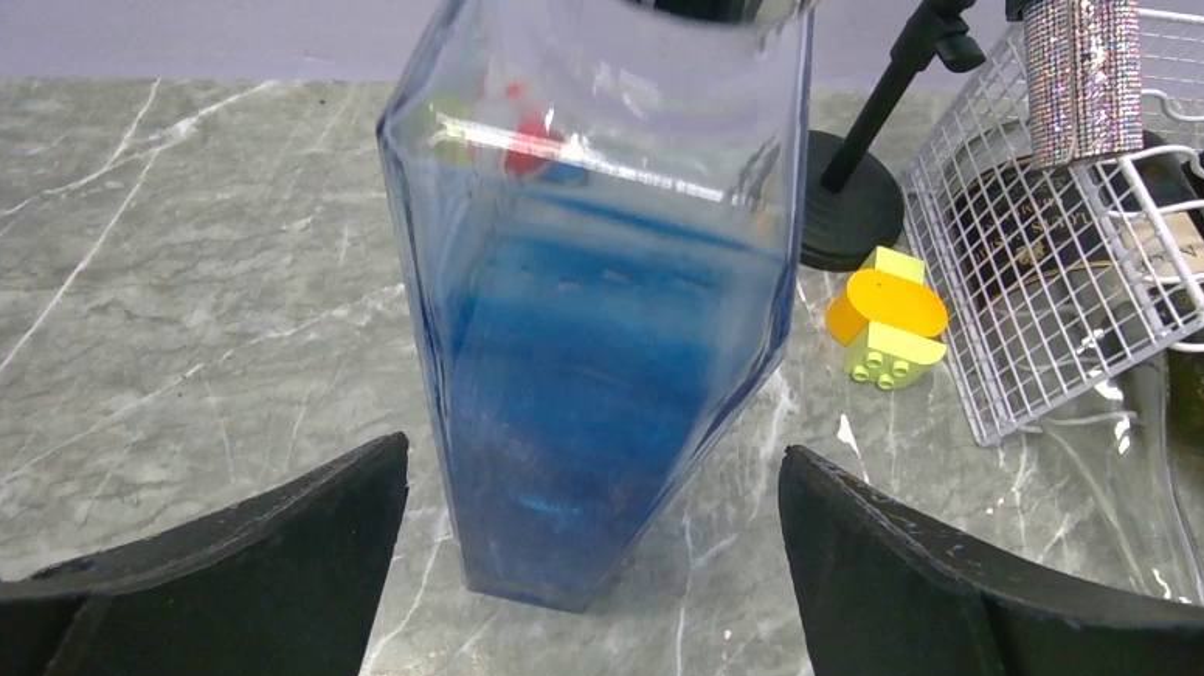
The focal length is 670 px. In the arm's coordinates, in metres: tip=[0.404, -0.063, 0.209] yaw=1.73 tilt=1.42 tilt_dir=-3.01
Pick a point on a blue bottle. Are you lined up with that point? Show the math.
Blue bottle: at (599, 310)
Where the gripper would land, going straight down: (591, 454)
Offset right in the image ≈ -0.006 m
Offset up in the image ≈ -0.004 m
Image right, in the arm's axes = (cos(yaw), sin(yaw)) = (cos(1.73), sin(1.73)) = (-0.159, 0.987)
Image up, in the arm's axes = (-sin(yaw), cos(yaw)) = (-0.987, -0.159)
Move = offset right × image right + offset up × image up = -0.006 × (-0.159, 0.987) + (-0.004) × (-0.987, -0.159) = (0.005, -0.005) m
Goal = tip + move = (0.404, -0.063) + (0.005, -0.005) = (0.409, -0.068) m
Length of the move = √(0.005² + (-0.005)²) = 0.007 m
Lined up (within 0.02 m)? 0.007 < 0.02, so yes
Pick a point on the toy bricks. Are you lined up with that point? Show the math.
Toy bricks: at (888, 318)
Where the gripper would land, going straight down: (591, 454)
Offset right in the image ≈ 0.188 m
Offset up in the image ≈ 0.167 m
Image right, in the arm's axes = (cos(yaw), sin(yaw)) = (cos(1.73), sin(1.73)) = (-0.159, 0.987)
Image up, in the arm's axes = (-sin(yaw), cos(yaw)) = (-0.987, -0.159)
Move = offset right × image right + offset up × image up = 0.188 × (-0.159, 0.987) + 0.167 × (-0.987, -0.159) = (-0.195, 0.159) m
Goal = tip + move = (0.404, -0.063) + (-0.195, 0.159) = (0.209, 0.096) m
Length of the move = √((-0.195)² + 0.159²) = 0.252 m
Lined up (within 0.02 m)? 0.252 ≥ 0.02, so no
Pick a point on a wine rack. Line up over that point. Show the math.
Wine rack: at (1049, 264)
Where the gripper would land, going straight down: (591, 454)
Offset right in the image ≈ 0.251 m
Offset up in the image ≈ 0.171 m
Image right, in the arm's axes = (cos(yaw), sin(yaw)) = (cos(1.73), sin(1.73)) = (-0.159, 0.987)
Image up, in the arm's axes = (-sin(yaw), cos(yaw)) = (-0.987, -0.159)
Move = offset right × image right + offset up × image up = 0.251 × (-0.159, 0.987) + 0.171 × (-0.987, -0.159) = (-0.209, 0.221) m
Goal = tip + move = (0.404, -0.063) + (-0.209, 0.221) = (0.195, 0.158) m
Length of the move = √((-0.209)² + 0.221²) = 0.304 m
Already lined up (within 0.02 m)? 0.304 ≥ 0.02, so no
